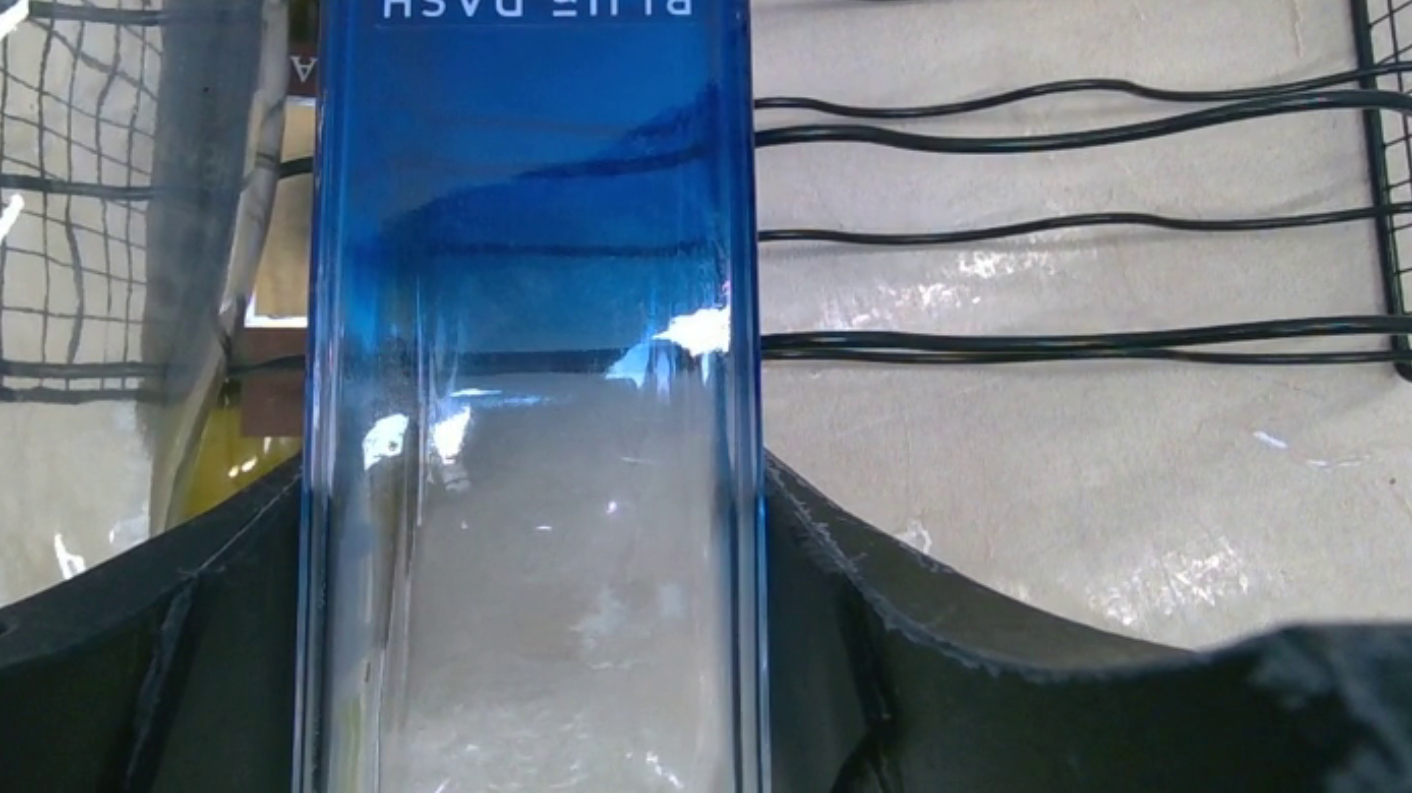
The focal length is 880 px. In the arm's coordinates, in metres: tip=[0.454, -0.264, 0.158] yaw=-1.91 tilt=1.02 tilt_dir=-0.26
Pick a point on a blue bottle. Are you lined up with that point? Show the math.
Blue bottle: at (534, 629)
Spot straight below the gripper: (540, 456)
Gap right in the image: about 0.006 m
Gap up in the image: about -0.021 m
Image right, in the arm's axes = (cos(yaw), sin(yaw)) = (cos(-1.91), sin(-1.91)) = (-0.333, -0.943)
Image up, in the arm's axes = (-sin(yaw), cos(yaw)) = (0.943, -0.333)
Move = gap right * image right + gap up * image up = 0.006 * (-0.333, -0.943) + (-0.021) * (0.943, -0.333) = (-0.022, 0.001) m
Target = tip + move = (0.454, -0.264) + (-0.022, 0.001) = (0.432, -0.263) m
Distance to move = sqrt((-0.022)^2 + 0.001^2) = 0.022 m
Lined up (within 0.02 m)? 0.022 >= 0.02, so no
